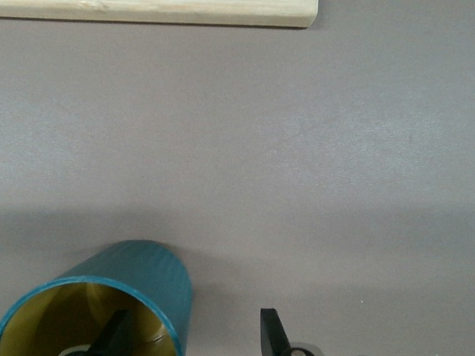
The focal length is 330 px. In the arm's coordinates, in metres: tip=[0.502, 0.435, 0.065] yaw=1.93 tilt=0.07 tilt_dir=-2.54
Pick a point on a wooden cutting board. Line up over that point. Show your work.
Wooden cutting board: pixel (272, 13)
Where the gripper would land: (195, 322)
Error right in the image ~ 0.047 m
Error up in the image ~ 0.176 m
Image right, in the arm's axes = (cos(yaw), sin(yaw)) = (cos(1.93), sin(1.93)) = (-0.352, 0.936)
Image up, in the arm's axes = (-sin(yaw), cos(yaw)) = (-0.936, -0.352)
Move = error right * image right + error up * image up = 0.047 * (-0.352, 0.936) + 0.176 * (-0.936, -0.352) = (-0.181, -0.018) m
Target = tip + move = (0.502, 0.435) + (-0.181, -0.018) = (0.321, 0.417) m
Length of the move = sqrt((-0.181)**2 + (-0.018)**2) = 0.182 m
Lined up to begin with (within 0.02 m)? 0.182 >= 0.02, so no
